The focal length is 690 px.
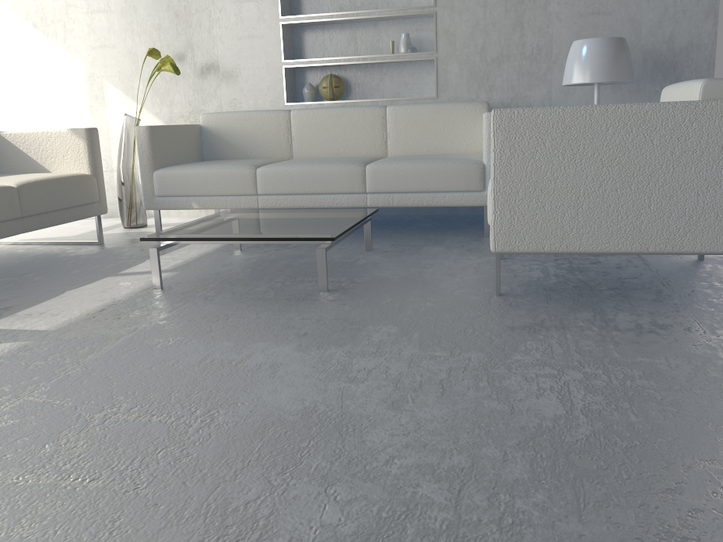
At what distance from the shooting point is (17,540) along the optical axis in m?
1.00

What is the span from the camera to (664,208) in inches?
79.1

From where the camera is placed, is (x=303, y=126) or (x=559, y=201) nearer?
(x=559, y=201)

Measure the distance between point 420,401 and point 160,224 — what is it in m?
2.63

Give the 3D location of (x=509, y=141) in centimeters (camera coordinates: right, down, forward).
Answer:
(44, -39, 206)

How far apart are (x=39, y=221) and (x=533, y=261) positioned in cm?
216

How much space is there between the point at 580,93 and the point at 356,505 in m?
3.36

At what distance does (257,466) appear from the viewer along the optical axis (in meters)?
1.19

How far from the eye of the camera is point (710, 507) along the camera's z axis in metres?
1.01

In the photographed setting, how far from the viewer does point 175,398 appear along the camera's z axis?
1503 millimetres

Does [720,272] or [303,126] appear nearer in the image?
[720,272]

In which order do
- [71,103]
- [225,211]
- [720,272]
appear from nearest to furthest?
[720,272] → [225,211] → [71,103]

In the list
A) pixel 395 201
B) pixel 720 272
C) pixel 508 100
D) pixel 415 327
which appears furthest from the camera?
pixel 508 100

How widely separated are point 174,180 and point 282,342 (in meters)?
2.02

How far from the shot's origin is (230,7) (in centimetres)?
419

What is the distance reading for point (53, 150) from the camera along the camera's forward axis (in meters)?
3.51

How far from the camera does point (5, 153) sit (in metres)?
3.57

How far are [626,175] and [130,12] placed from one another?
3.48 meters

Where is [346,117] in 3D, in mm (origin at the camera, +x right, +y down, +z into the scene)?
(-84, -879, 3941)

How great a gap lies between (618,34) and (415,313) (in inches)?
99.4

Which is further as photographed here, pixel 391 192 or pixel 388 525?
pixel 391 192

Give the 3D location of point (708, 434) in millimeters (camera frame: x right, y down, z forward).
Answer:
(624, 294, 1233)

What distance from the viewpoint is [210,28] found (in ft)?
13.9
